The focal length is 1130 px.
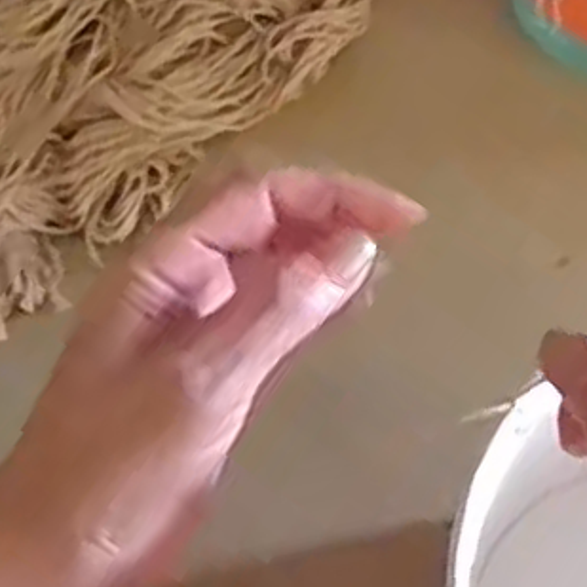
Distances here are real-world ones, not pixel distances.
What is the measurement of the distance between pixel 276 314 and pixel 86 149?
0.208m

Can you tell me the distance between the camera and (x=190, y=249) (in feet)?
1.047

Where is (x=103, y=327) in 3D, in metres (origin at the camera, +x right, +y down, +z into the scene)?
(-0.050, 0.009, 0.308)

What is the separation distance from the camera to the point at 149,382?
0.299 m

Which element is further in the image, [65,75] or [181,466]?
[65,75]

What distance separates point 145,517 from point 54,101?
0.228 metres

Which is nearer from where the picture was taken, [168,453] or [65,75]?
[168,453]

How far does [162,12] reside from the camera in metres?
0.486

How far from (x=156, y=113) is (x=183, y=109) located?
1.1cm

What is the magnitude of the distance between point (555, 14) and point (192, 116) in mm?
164

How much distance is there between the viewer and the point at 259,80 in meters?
0.488

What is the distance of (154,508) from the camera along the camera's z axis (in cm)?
30.5

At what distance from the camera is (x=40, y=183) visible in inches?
18.81

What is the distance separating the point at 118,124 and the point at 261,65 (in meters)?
0.066

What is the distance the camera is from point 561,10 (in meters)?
0.478

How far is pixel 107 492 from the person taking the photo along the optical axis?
11.86 inches

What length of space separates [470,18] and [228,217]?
307 mm

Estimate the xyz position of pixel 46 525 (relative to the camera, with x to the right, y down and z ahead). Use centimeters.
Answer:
(-6.4, 6.0, 30.9)

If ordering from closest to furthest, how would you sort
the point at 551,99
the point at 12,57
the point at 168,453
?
the point at 168,453, the point at 12,57, the point at 551,99

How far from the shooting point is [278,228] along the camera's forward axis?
32.5cm

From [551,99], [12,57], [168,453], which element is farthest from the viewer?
[551,99]

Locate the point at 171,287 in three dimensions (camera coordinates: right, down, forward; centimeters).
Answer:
(-3.3, -0.2, 31.8)
